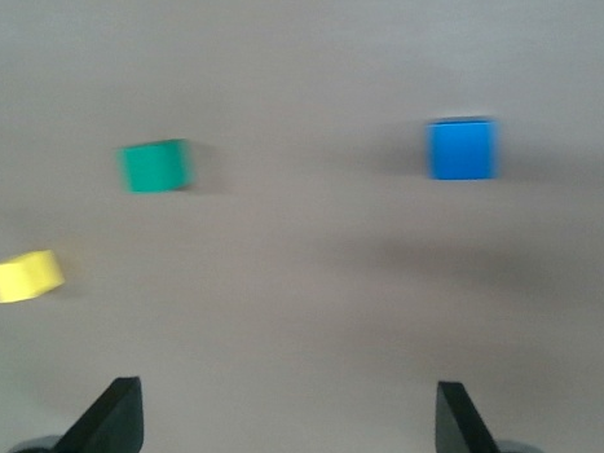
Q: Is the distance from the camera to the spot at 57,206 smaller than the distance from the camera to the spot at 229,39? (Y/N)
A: N
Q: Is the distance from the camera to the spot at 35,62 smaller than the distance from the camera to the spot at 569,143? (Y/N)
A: N
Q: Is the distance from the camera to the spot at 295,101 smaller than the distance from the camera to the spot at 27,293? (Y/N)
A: Y
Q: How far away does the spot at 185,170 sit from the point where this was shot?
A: 56.1 cm
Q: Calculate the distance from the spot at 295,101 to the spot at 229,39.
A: 9.2 cm
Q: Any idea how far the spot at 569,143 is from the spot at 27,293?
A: 63.9 cm
